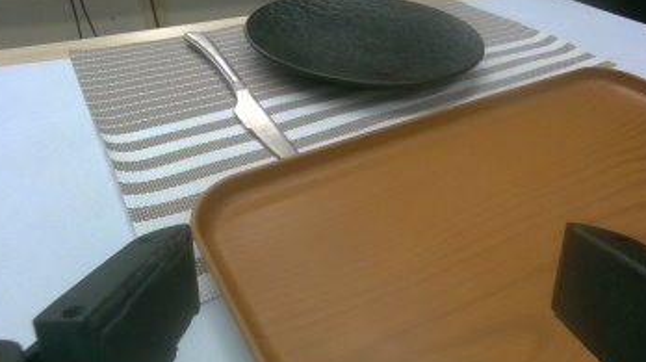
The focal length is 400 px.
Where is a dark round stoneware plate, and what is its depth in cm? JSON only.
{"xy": [351, 38], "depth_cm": 37.1}
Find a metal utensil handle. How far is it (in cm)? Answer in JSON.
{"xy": [195, 38], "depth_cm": 36.0}
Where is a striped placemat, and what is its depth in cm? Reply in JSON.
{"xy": [160, 99], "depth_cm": 29.3}
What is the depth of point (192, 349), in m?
0.159
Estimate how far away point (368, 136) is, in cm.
25.3
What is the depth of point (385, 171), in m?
0.242
